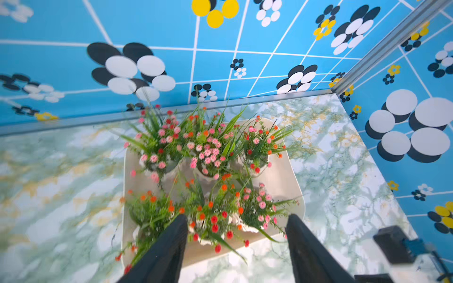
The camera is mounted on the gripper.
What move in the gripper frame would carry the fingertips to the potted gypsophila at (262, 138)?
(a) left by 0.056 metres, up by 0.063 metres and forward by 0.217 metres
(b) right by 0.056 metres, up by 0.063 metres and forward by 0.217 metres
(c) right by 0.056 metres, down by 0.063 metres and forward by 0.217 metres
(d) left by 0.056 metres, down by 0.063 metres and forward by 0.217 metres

c

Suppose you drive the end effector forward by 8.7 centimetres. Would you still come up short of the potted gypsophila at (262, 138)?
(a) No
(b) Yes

b

